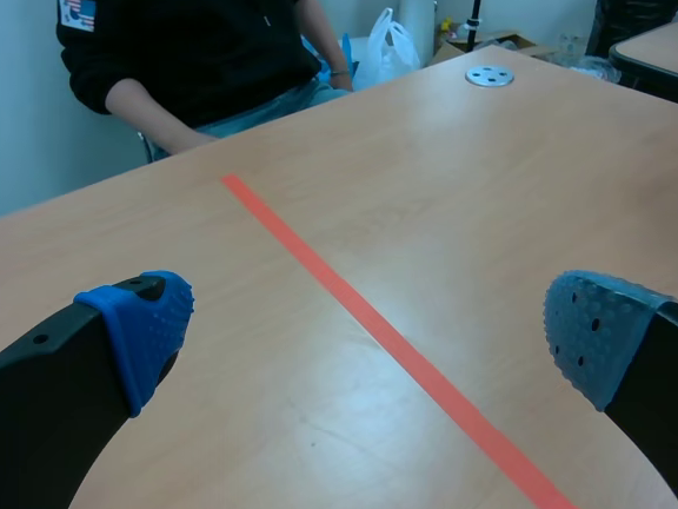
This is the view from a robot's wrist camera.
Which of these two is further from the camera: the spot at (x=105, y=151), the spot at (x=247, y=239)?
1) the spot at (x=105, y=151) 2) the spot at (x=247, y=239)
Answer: 1)
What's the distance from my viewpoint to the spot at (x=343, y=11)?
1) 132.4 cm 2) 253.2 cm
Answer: 2)
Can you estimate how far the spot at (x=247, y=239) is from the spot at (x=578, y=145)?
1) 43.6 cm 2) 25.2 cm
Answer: 1)
